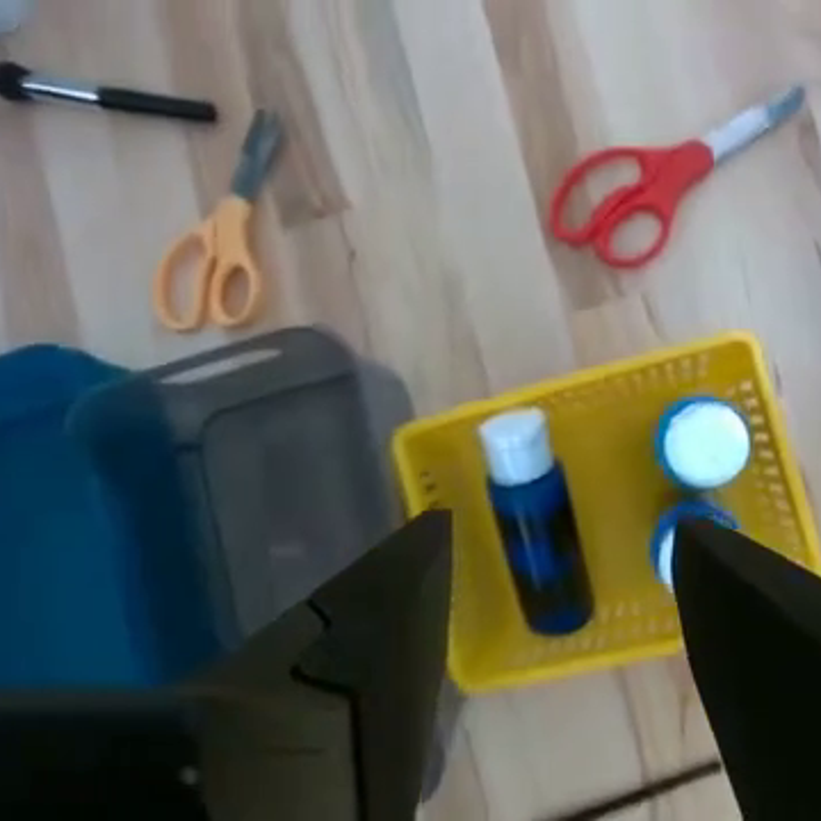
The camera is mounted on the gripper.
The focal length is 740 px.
[request] If every pixel's x were replaced by width minus x, which side would the yellow tray at (610, 646) land on, left or right?
[reply] Left.
[request] Laying a cloth over one half of the frame, right or left, which half leaves the part of the yellow tray at (610, 646) covered?
[reply] Right.
